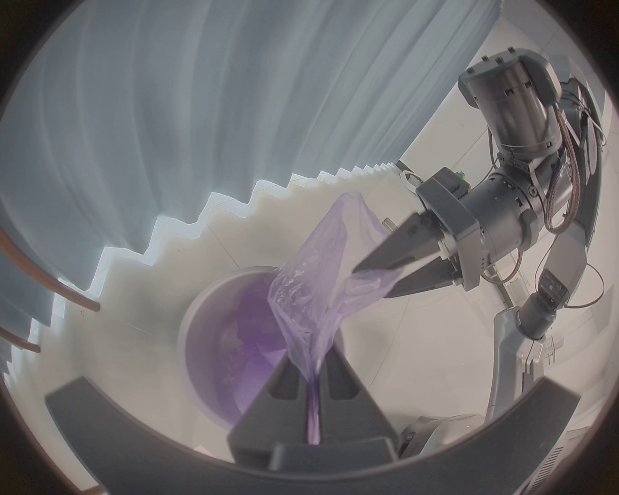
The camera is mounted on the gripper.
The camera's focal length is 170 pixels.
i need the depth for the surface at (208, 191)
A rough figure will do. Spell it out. four hundred seventy-two millimetres
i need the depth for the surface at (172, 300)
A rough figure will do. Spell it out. three hundred thirty-nine millimetres
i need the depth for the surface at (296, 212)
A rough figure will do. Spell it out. six hundred seventy-one millimetres
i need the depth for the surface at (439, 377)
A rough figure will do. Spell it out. four hundred ninety millimetres
